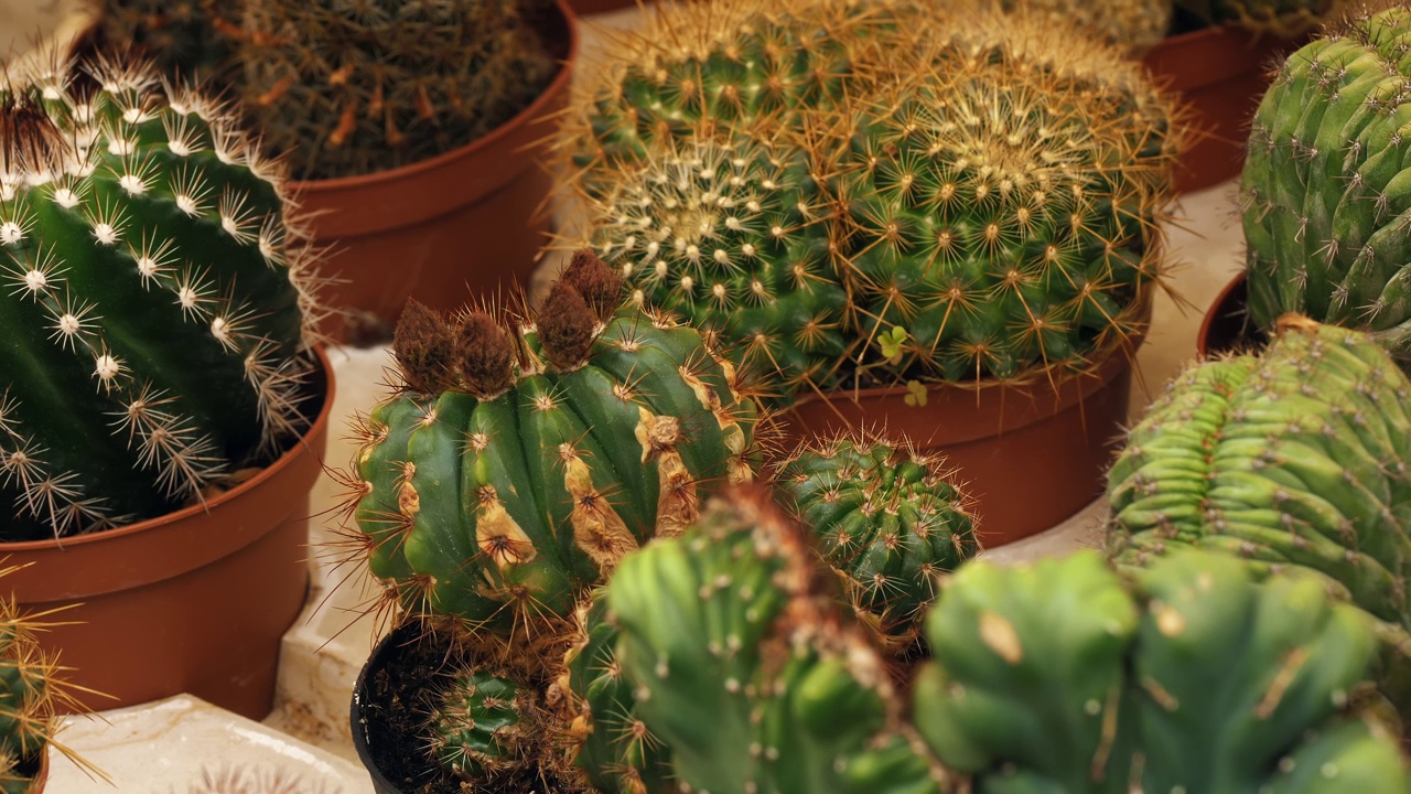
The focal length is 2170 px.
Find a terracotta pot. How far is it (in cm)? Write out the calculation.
Position in the image: (1001, 440)
Endpoints: (789, 422), (1117, 446)
Apparent size = √((1117 - 789)² + (446 - 422)²) = 329 px
Real size ≈ 7.1 cm
Depth = focal length × real size / apparent size = 2170 × 7.1 / 329 = 46.8 cm
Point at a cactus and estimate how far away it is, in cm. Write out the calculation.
Position in the image: (917, 216)
Endpoints: (613, 263), (1167, 179)
Apparent size = √((1167 - 613)² + (263 - 179)²) = 560 px
Real size ≈ 11.6 cm
Depth = focal length × real size / apparent size = 2170 × 11.6 / 560 = 45.0 cm
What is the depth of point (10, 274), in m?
0.413
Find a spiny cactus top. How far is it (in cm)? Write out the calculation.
Position in the image: (542, 452)
Endpoints: (367, 546), (714, 356)
Apparent size = √((714 - 367)² + (546 - 356)²) = 396 px
Real size ≈ 6.8 cm
Depth = focal length × real size / apparent size = 2170 × 6.8 / 396 = 37.3 cm
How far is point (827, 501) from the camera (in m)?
0.388
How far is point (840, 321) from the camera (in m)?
0.455
